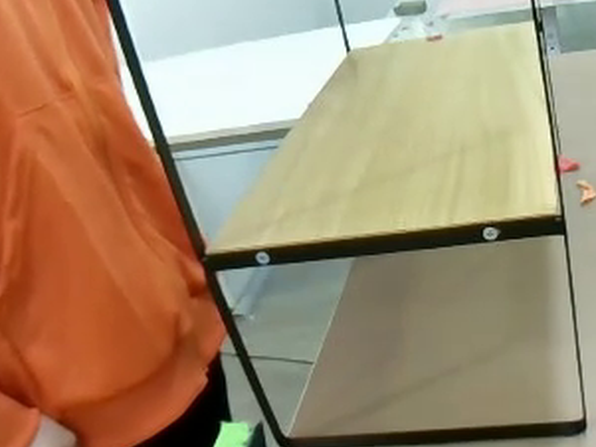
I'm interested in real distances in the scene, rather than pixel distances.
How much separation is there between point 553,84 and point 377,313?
534 millimetres

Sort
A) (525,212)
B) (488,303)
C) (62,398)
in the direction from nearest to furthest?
(525,212)
(488,303)
(62,398)

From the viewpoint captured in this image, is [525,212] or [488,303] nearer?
[525,212]

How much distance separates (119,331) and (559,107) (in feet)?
1.97

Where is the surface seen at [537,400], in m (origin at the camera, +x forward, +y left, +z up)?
(0.451, -0.158, -0.120)

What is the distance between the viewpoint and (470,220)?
0.36 m

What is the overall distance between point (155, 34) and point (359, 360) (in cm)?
171.5

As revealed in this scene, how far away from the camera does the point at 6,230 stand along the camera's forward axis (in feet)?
1.85

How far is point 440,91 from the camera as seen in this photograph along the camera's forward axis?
21.32 inches

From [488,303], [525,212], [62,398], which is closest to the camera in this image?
[525,212]

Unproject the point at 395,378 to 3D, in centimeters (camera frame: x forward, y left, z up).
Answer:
(51.2, -6.9, -11.4)

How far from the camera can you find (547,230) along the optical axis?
34.7 cm

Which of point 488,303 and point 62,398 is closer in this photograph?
point 488,303

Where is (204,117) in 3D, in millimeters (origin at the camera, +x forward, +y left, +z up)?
(1255, 167, 185)

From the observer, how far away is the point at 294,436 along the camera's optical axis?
1.578 ft

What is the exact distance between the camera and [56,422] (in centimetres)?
63.0

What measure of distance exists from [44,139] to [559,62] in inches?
30.09

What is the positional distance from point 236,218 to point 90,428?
0.33 m

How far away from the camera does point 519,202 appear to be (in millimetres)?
362

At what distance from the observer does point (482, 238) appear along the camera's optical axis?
14.14 inches

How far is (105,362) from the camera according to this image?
2.089 feet

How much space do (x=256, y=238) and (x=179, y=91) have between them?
3.664ft
